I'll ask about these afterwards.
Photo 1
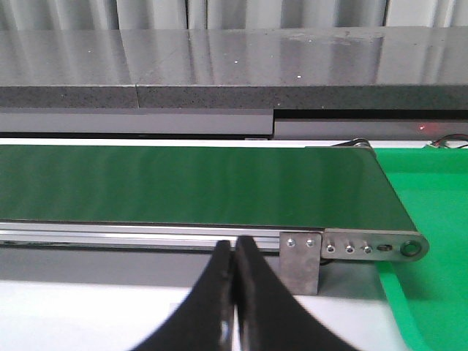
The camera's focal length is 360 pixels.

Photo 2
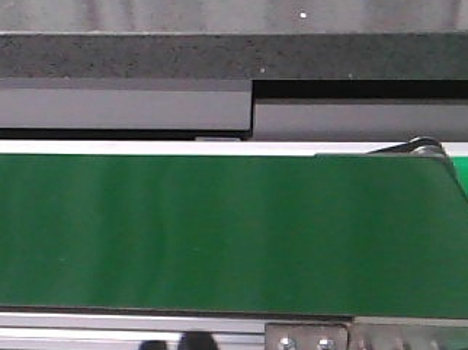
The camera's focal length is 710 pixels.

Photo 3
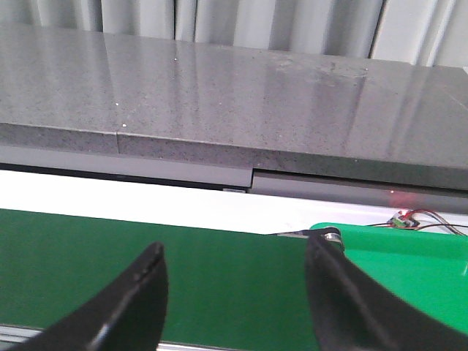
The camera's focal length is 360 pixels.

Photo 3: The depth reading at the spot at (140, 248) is 0.398 metres.
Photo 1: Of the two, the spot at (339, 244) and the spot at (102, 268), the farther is the spot at (102, 268).
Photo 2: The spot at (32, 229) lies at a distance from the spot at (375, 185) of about 0.182 metres.
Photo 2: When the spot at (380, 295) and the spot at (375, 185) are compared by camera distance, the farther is the spot at (375, 185).
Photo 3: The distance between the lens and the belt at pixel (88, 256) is 0.385 metres.
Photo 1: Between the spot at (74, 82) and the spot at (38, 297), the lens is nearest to the spot at (38, 297).
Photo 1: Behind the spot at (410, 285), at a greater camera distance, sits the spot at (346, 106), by 0.238 metres.
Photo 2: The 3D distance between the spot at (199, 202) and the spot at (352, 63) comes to 0.242 metres.
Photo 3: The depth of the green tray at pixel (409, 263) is 0.494 metres.
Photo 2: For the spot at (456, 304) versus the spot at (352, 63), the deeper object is the spot at (352, 63).
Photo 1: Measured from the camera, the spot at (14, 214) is 0.320 metres away.
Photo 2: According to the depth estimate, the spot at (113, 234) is 0.345 metres from the camera.
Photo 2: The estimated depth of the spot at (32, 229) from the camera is 0.349 metres.
